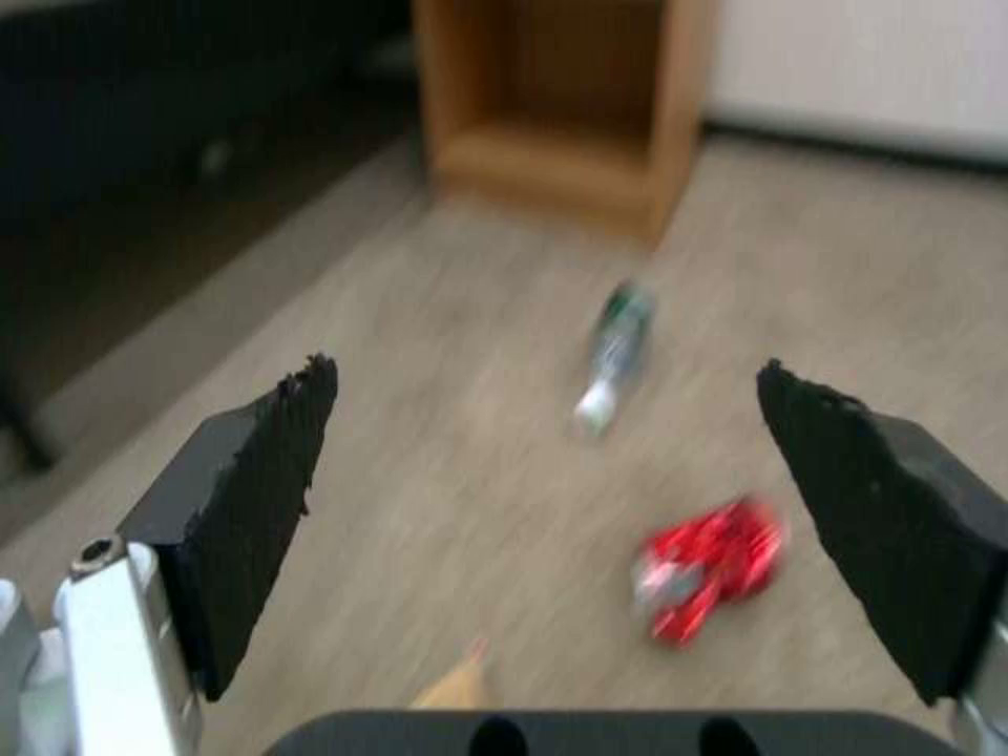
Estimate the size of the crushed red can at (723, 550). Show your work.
Actual size ≈ 12.4 cm
Edges: (643, 607), (774, 515)
Size in the image = √((774 - 643)² + (607 - 515)²) = 160 px
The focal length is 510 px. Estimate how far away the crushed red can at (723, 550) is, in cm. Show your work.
Distance = focal length × actual size / size in the image = 510 × 12.4 / 160 = 39.5 cm
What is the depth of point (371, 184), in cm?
93.3
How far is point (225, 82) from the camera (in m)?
0.627
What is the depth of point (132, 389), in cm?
61.4
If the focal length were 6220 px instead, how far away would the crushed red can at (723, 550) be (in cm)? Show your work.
Distance = focal length × actual size / size in the image = 6220 × 12.4 / 160 = 482.1 cm
